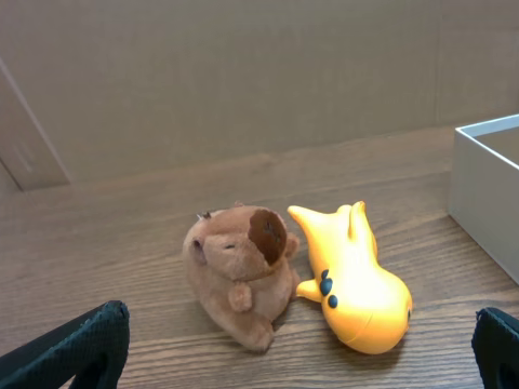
To center on the yellow toy, the arm must translate right.
The depth of the yellow toy is 23.6 cm.
Compared with the fingertips, the brown plush animal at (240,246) sits off to the side by 4.5 cm to the left.
Along the camera's viewing axis, the brown plush animal is 24.5 cm out.
